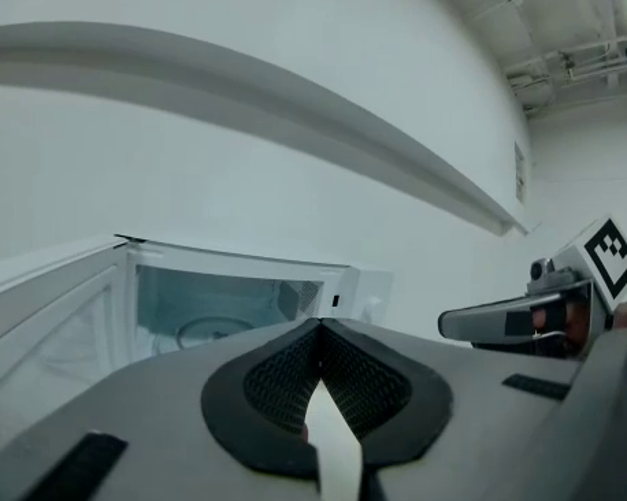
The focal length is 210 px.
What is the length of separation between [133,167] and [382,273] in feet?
2.283

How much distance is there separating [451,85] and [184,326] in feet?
4.831

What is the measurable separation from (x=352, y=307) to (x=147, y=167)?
2.095 feet

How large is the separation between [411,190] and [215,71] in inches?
36.38

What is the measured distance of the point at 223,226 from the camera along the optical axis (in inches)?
23.10

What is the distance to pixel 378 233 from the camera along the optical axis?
0.838 m

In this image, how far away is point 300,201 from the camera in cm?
67.4

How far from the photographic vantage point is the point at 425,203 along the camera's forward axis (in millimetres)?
950

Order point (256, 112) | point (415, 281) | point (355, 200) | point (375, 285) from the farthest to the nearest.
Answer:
point (415, 281) → point (355, 200) → point (256, 112) → point (375, 285)

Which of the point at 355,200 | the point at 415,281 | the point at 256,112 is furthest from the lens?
the point at 415,281

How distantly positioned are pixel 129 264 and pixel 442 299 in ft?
4.624

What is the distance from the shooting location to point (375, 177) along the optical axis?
2.596ft

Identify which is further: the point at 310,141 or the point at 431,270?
the point at 431,270

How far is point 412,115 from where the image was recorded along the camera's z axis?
0.646m

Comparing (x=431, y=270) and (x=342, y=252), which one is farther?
(x=431, y=270)

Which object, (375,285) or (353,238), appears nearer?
(375,285)

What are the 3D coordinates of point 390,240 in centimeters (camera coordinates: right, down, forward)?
(33.9, -4.0, 87.4)

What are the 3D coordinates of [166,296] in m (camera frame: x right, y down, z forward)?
(-0.370, 0.126, 0.465)

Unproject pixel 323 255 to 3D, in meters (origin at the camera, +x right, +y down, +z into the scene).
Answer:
(0.037, 0.018, 0.742)

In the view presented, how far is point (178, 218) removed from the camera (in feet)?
1.736

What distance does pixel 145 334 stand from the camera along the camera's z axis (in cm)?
32.5

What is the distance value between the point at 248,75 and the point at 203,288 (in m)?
0.625

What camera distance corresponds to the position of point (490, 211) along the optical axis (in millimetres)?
1297
